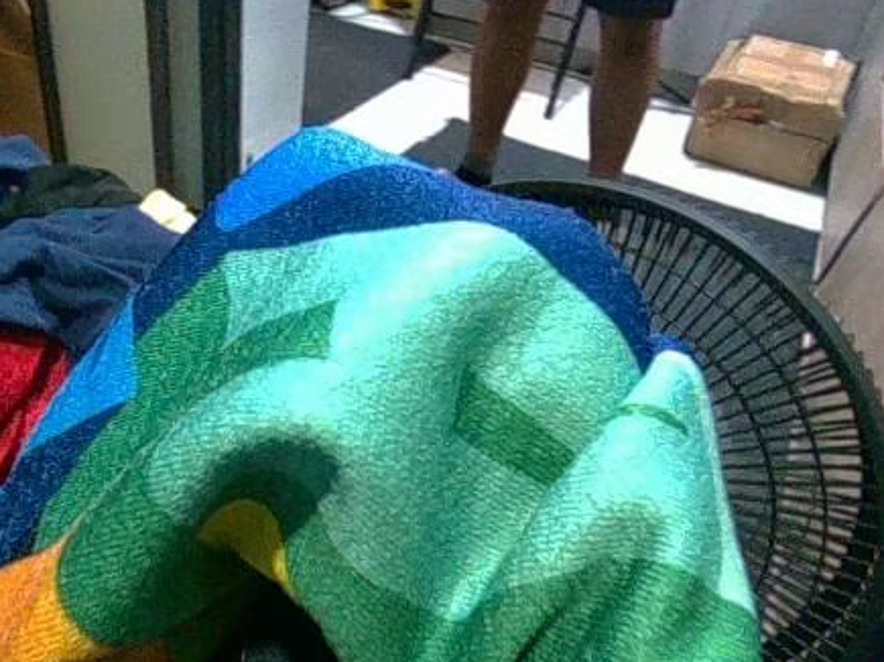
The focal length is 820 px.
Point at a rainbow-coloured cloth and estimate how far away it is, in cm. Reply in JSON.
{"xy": [387, 396], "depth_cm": 6.3}
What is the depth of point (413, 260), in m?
0.068
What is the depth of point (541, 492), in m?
0.068
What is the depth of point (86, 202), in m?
0.518
